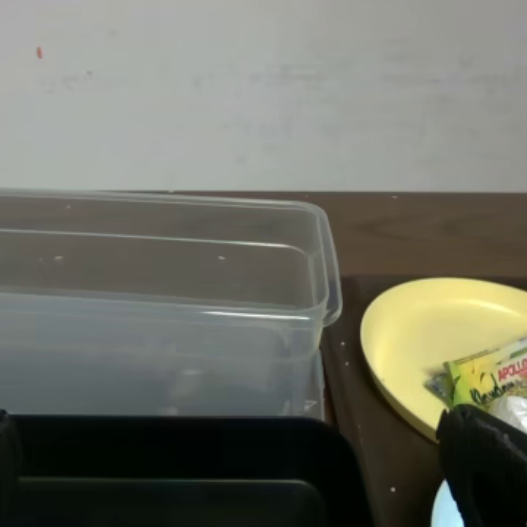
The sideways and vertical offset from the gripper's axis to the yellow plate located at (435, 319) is 16.8 cm right and 13.5 cm down.
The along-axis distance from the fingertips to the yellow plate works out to 25.1 cm.
